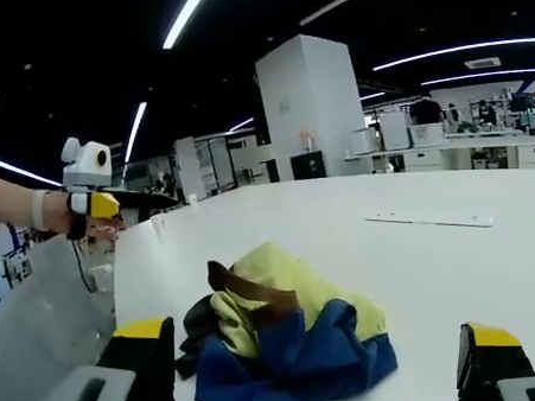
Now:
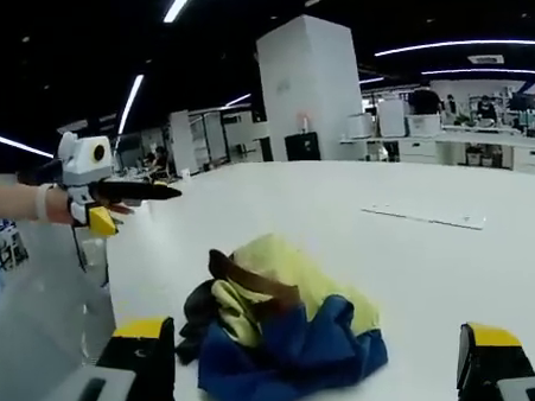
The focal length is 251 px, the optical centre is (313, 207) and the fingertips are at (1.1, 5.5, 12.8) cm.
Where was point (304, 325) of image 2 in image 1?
[302, 331]
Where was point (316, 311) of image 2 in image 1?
[316, 317]
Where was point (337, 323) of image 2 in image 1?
[338, 328]
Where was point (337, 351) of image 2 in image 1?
[338, 356]
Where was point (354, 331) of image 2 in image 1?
[358, 337]
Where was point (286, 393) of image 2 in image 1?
out of view
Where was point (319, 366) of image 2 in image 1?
[318, 371]
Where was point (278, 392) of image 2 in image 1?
out of view
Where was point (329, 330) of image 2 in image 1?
[327, 334]
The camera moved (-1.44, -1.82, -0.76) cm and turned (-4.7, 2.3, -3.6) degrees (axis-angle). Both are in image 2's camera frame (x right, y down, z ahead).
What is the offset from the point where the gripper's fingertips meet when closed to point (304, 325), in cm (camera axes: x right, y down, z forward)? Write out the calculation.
In image 1: (302, 331)
Lens distortion: significant, but it mostly cancels in the depth
Corrected for the turn = (302, 331) rotated by (4.7, -2.3, 3.6) degrees = (286, 305)
Parallax in y = 305 − 325 = -20 px
Pixels from centre = 305 − 207 = 98 px
Depth = (focal length × move down − pixels from centre × move ahead) ÷ parallax = (251 × (-1.82) − 98 × (-0.76)) ÷ (-20) = (-456.82 − (-74.48)) ÷ (-20) = -382.34 ÷ (-20) = 19.1 cm
Right of the camera ≈ -0.8 cm
Down from the camera ≈ 9.7 cm
Offset = (right, down, depth) − fingertips = (-0.8, 9.7, 19.1) − (1.1, 5.5, 12.8) = (-1.9, 4.2, 6.3) cm
Between the fingers? no
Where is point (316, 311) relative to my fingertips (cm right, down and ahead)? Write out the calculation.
In image 1: (316, 317)
Lens distortion: small
Corrected for the turn = (316, 317) rotated by (4.7, -2.3, 3.6) degrees = (300, 293)
Parallax in y = 293 − 311 = -18 px
Pixels from centre = 293 − 207 = 86 px
Depth = (focal length × move down − pixels from centre × move ahead) ÷ parallax = (251 × (-1.82) − 86 × (-0.76)) ÷ (-18) = (-456.82 − (-65.36)) ÷ (-18) = -391.46 ÷ (-18) = 21.7 cm
Right of the camera ≈ 0.3 cm
Down from the camera ≈ 9.6 cm
Offset = (right, down, depth) − fingertips = (0.3, 9.6, 21.7) − (1.1, 5.5, 12.8) = (-0.8, 4.1, 8.9) cm
Between the fingers? no
